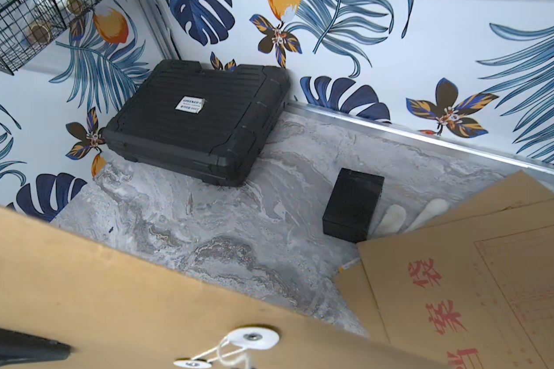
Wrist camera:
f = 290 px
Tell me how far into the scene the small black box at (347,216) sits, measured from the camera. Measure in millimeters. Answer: I'd estimate 459 mm.
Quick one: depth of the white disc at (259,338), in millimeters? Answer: Its depth is about 146 mm.
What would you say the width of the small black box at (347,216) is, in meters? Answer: Probably around 0.069 m.
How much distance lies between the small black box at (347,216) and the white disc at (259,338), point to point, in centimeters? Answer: ~35.3 cm
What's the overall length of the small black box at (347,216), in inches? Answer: Approximately 4.3 in.
